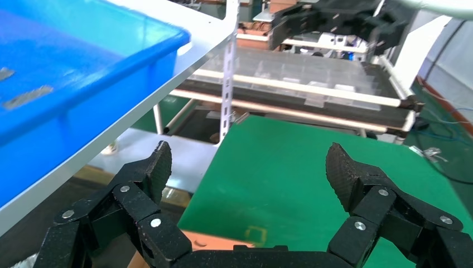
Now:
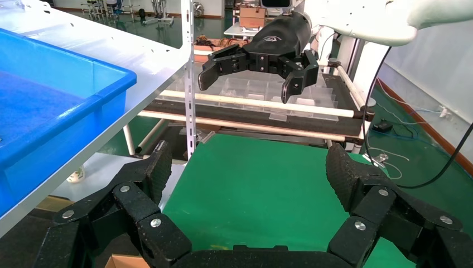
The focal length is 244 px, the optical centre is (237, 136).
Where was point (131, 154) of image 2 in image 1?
[160, 133]
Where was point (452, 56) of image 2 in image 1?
out of view
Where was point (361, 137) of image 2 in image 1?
[405, 129]
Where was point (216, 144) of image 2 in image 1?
[250, 126]
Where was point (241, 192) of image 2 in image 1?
[278, 175]
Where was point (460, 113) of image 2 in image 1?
out of view
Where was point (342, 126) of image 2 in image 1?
[385, 116]
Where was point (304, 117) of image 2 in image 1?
[342, 105]
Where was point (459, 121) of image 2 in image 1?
out of view
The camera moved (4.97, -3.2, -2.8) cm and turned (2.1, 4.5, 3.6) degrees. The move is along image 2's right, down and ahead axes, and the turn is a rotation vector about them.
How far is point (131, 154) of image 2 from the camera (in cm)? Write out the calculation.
Match in image 1: (160, 133)
Lens distortion: small
With the camera's turn undone = (160, 133) rotated by (-2.1, -4.5, -3.6) degrees = (139, 148)
Disparity in x = 139 - 131 = 8 px, too small to triangulate
Estimated depth ≈ 125.5 cm
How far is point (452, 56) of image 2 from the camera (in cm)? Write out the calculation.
Match in image 1: out of view, so can't triangulate
Estimated depth ≈ 217.6 cm
